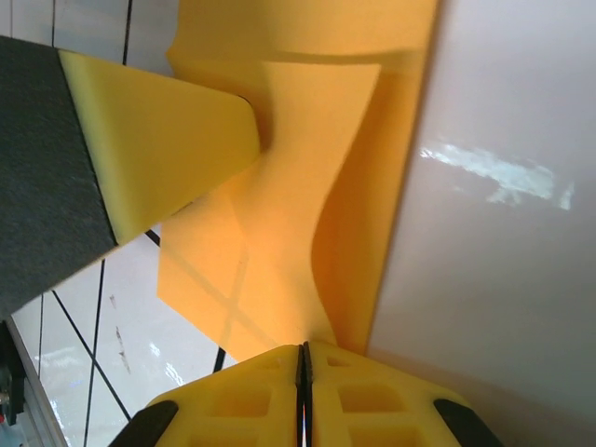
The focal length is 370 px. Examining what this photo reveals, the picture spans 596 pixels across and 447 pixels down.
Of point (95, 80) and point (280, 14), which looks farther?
point (280, 14)

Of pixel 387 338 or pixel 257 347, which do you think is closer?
pixel 387 338

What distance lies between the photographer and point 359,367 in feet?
0.247

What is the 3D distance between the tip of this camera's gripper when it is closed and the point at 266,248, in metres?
0.032

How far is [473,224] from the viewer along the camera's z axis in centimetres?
6.8

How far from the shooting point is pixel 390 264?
3.16 inches

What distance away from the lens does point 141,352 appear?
0.167 meters

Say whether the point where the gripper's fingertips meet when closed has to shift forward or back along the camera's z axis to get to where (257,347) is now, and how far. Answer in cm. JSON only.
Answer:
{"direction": "forward", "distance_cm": 1.8}

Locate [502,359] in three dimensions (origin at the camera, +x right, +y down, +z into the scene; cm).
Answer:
(3.7, 2.4, 6.7)

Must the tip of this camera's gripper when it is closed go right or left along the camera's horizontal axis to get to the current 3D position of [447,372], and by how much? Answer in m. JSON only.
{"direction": "right", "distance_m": 0.028}

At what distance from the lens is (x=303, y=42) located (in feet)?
0.291

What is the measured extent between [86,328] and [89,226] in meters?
0.180

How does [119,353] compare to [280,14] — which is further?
[119,353]

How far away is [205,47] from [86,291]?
0.162 metres

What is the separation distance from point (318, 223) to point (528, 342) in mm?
49

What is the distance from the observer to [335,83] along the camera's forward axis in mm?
83

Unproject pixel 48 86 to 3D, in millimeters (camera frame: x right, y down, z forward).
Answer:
(-43, -25, 63)

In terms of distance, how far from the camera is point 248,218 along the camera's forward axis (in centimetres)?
10.7

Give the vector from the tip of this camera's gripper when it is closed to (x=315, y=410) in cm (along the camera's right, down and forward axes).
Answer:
(0.1, -0.4, -3.2)

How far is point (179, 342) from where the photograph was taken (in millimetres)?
143

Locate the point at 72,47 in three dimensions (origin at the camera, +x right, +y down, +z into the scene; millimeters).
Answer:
(-122, -97, 196)

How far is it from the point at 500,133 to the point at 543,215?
0.052 ft

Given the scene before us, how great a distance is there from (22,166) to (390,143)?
0.228 ft

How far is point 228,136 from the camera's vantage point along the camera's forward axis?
0.083m

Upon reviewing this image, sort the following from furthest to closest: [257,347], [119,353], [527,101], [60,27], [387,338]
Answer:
[60,27] > [119,353] > [257,347] > [387,338] > [527,101]

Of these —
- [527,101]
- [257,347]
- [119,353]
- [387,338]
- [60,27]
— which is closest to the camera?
[527,101]

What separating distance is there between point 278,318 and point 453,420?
0.181 ft
